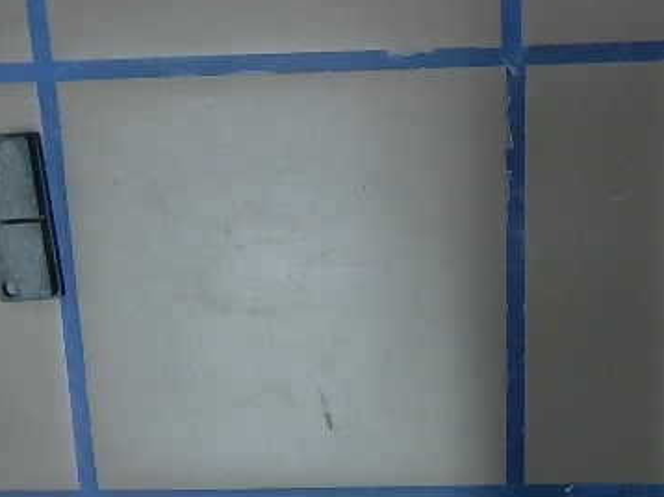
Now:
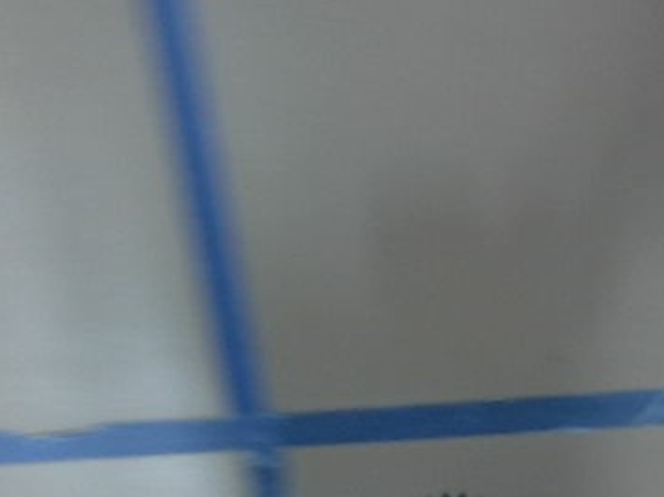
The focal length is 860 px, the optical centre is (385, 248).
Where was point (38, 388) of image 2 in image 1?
[342, 26]
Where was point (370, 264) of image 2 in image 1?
out of view
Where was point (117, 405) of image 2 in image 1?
[384, 38]
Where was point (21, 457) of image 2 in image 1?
[325, 69]
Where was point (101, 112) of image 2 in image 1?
out of view
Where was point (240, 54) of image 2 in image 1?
out of view
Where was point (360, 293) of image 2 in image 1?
out of view
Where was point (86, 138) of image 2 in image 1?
out of view
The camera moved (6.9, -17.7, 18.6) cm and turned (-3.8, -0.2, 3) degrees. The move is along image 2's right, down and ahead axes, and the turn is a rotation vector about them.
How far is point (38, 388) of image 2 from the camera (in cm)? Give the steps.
Same point in image 1: (342, 26)
Lens distortion: small
With the camera's turn undone = (342, 26) rotated by (3.8, 0.2, -3) degrees = (331, -33)
Shift in y = -33 - 388 = -421 px
Pixels from centre = -33 - 248 = -281 px
Depth = (focal length × move down - pixels from centre × move ahead) / shift = (860 × (-17.7) - (-281) × 18.6) / (-421) = (-15222 - (-5226.6)) / (-421) = -9995.4 / (-421) = 23.7 cm
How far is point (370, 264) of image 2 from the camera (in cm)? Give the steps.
Same point in image 1: out of view, so can't triangulate
Depth ≈ 22.6 cm
